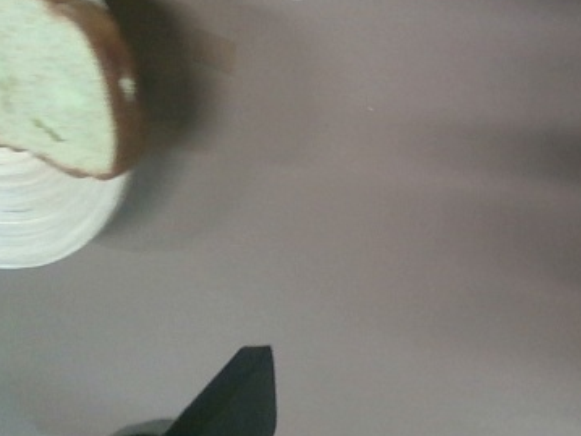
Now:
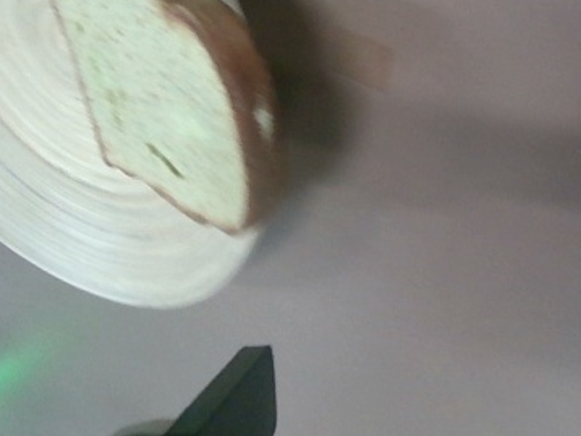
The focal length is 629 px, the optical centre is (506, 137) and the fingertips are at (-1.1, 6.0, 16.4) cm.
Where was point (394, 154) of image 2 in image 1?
[238, 121]
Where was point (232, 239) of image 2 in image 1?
[103, 188]
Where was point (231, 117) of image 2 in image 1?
[102, 83]
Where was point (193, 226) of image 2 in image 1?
[70, 185]
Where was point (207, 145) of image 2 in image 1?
[83, 108]
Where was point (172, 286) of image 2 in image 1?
[45, 247]
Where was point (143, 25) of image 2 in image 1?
[32, 22]
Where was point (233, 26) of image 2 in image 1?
[104, 18]
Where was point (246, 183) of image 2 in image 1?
[115, 134]
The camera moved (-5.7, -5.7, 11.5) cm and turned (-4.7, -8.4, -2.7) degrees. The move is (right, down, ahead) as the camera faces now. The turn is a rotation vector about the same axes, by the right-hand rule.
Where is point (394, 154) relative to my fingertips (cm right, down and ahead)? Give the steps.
In image 1: (238, 121)
Lens distortion: small
With the camera's turn undone = (238, 121) rotated by (4.7, 8.4, 2.7) degrees = (342, 61)
Parallax in y = 61 - 154 = -93 px
Pixels from centre = 61 - 137 = -76 px
Depth = (focal length * move down - pixels from centre * move ahead) / parallax = (629 * (-5.7) - (-76) * 11.5) / (-93) = (-3585.3 - (-874)) / (-93) = -2711.3 / (-93) = 29.2 cm
Right of the camera = (x - centre x) * depth / focal length = (394 - 506) * 29.2 / 629 = -5.2 cm
Down from the camera = (y - centre y) * depth / focal length = (154 - 137) * 29.2 / 629 = 0.8 cm
From the fingertips = (right, down, depth) - fingertips = (-5.2, 0.8, 29.2) - (-1.1, 6.0, 16.4) = (-4.1, -5.2, 12.8) cm
Would the fingertips close on that exact spot? no
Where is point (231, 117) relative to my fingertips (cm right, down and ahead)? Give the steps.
In image 1: (102, 83)
Lens distortion: small
With the camera's turn undone = (102, 83) rotated by (4.7, 8.4, 2.7) degrees = (222, 21)
Parallax in y = 21 - 117 = -96 px
Pixels from centre = 21 - 137 = -116 px
Depth = (focal length * move down - pixels from centre * move ahead) / parallax = (629 * (-5.7) - (-116) * 11.5) / (-96) = (-3585.3 - (-1334)) / (-96) = -2251.3 / (-96) = 23.5 cm
Right of the camera = (x - centre x) * depth / focal length = (231 - 506) * 23.5 / 629 = -10.3 cm
Down from the camera = (y - centre y) * depth / focal length = (117 - 137) * 23.5 / 629 = -0.7 cm
From the fingertips = (right, down, depth) - fingertips = (-10.3, -0.7, 23.5) - (-1.1, 6.0, 16.4) = (-9.2, -6.7, 7.1) cm
Would the fingertips close on that exact spot? no
